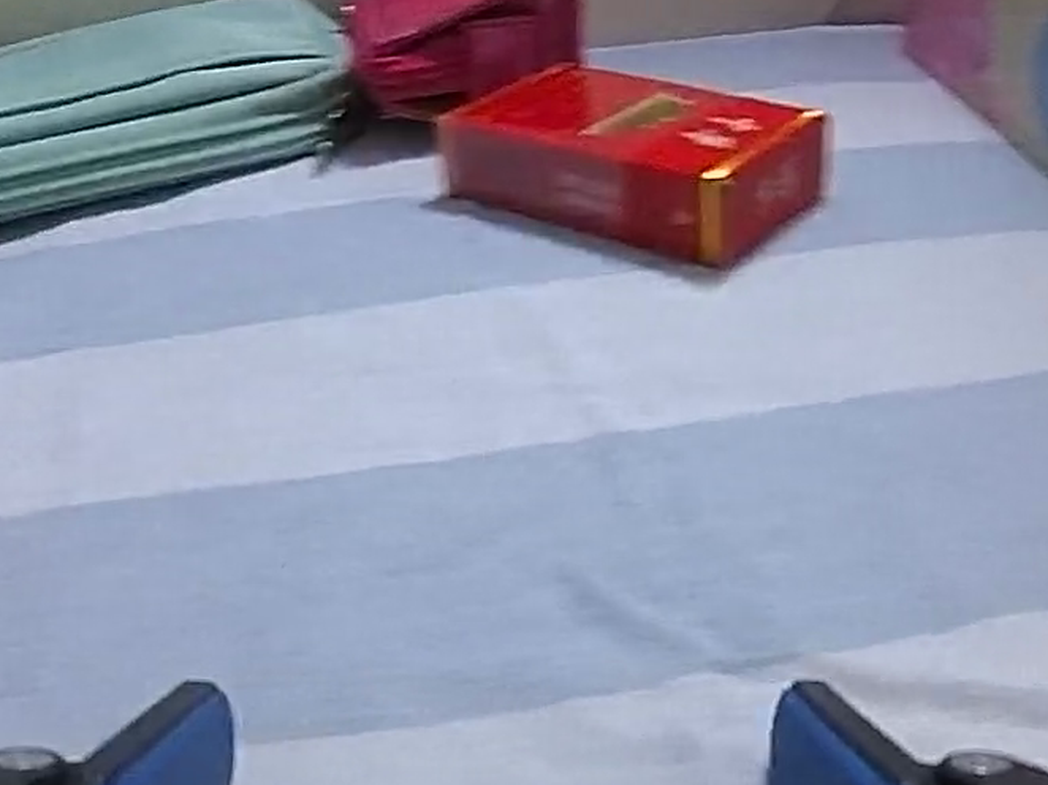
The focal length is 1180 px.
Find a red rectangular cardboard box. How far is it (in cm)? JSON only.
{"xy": [634, 162], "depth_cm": 26.1}
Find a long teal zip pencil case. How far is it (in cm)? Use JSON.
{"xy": [21, 135], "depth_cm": 31.4}
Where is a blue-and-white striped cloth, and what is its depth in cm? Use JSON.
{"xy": [369, 428], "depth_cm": 21.7}
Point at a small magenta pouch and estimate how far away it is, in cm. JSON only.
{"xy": [467, 35], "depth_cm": 32.4}
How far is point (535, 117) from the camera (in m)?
0.289
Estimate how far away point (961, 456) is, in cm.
19.5
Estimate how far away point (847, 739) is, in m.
0.119
